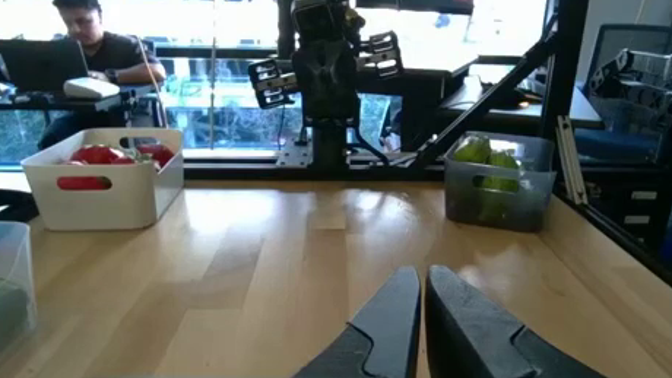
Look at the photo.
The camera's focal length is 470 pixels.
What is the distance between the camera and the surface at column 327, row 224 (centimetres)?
Roughly 61.1 centimetres from the viewpoint.
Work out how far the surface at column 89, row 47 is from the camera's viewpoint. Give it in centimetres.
The depth is 257.0 centimetres.
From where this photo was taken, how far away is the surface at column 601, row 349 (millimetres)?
I'd estimate 363 millimetres.
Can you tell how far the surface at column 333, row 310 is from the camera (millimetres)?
About 424 millimetres.
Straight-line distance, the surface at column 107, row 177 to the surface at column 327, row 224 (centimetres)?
Best guess: 26.1 centimetres.
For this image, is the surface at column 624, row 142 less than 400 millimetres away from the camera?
No
